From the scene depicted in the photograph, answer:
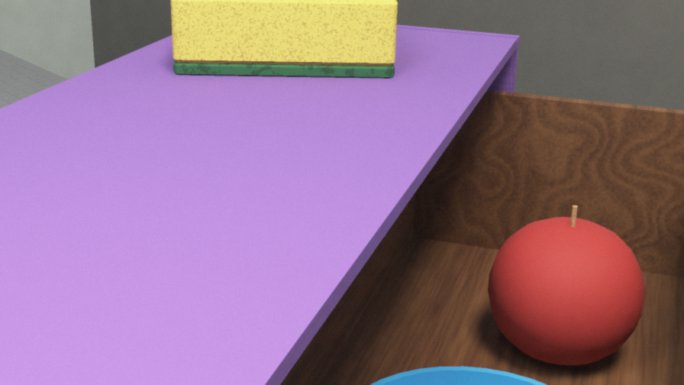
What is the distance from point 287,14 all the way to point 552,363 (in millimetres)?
215

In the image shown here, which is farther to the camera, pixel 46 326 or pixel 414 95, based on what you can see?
pixel 414 95

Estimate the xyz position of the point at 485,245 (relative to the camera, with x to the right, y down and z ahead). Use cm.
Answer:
(9.0, 3.3, 60.7)

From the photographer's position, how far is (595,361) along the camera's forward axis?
48.4 cm

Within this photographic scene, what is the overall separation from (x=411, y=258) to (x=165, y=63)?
196 millimetres

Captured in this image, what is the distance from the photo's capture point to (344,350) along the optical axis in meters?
0.49

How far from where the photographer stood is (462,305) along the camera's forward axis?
1.756 feet

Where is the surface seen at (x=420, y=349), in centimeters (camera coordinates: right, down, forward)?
(4.0, 8.0, 49.1)

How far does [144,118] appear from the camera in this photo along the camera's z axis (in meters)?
0.41

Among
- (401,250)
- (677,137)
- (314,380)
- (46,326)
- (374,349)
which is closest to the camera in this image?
(46,326)

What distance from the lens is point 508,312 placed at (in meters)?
0.46

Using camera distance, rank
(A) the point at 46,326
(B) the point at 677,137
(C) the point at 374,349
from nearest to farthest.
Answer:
(A) the point at 46,326 < (C) the point at 374,349 < (B) the point at 677,137

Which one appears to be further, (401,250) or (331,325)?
(401,250)

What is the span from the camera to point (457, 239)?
0.61 metres

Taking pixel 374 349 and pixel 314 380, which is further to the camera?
pixel 374 349

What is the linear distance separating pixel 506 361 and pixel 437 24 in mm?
770

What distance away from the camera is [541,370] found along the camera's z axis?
1.556ft

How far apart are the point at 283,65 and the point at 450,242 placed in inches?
7.70

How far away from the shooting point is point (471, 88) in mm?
463

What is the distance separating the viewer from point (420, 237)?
619 mm

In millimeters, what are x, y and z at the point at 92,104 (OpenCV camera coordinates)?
(-109, -39, 424)

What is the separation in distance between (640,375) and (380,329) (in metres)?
0.13

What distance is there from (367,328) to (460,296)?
6.6cm
